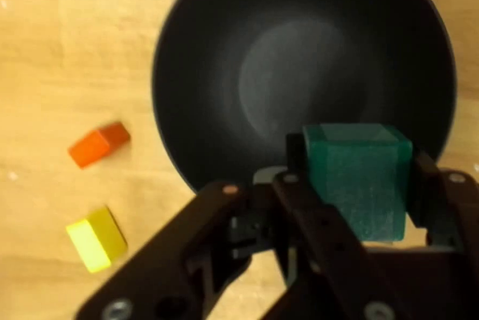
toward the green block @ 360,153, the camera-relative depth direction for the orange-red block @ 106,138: closer
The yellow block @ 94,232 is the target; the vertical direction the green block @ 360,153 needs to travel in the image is down.
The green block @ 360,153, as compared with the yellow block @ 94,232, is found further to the right in the image.
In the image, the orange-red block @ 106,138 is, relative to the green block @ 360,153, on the left.
